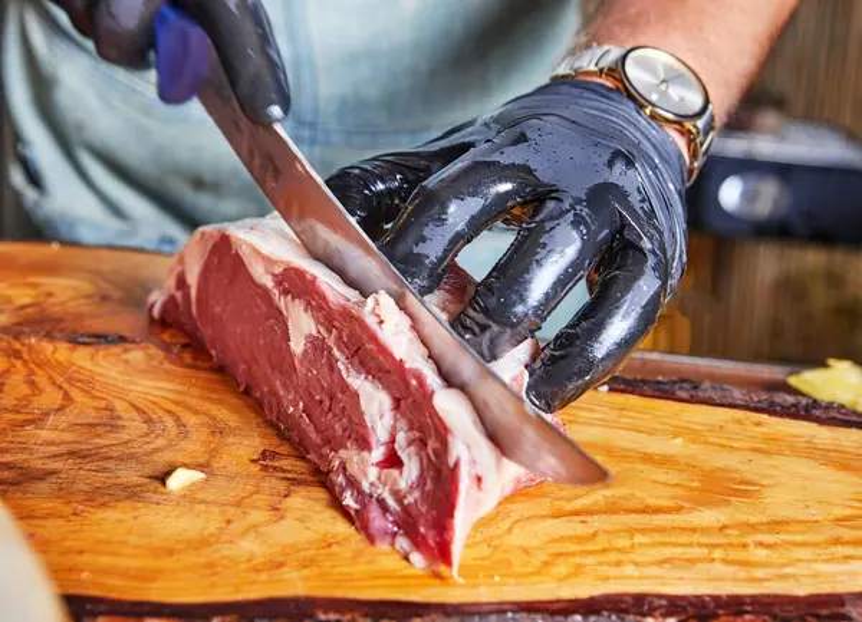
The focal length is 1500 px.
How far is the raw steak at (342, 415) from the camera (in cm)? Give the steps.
Opposite edges: (197, 230), (478, 521)
Physical size ≈ 15.9 cm
Size in the image = √((478 - 197)² + (521 - 230)²) = 405 px
Depth = focal length · physical size / size in the image = 1500 · 15.9 / 405 = 58.9 cm
